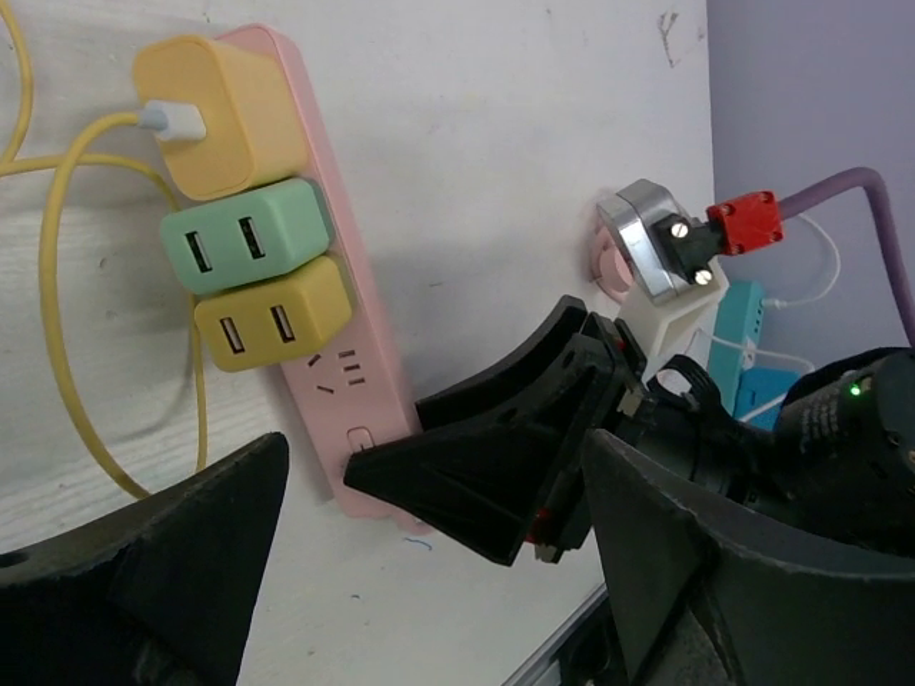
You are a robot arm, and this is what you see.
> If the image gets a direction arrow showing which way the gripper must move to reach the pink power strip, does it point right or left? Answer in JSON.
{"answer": "left"}
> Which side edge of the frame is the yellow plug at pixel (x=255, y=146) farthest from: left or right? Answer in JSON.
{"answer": "right"}
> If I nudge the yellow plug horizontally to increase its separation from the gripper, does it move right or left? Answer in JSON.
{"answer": "left"}
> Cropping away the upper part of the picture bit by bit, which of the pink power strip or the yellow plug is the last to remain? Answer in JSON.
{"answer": "the pink power strip"}
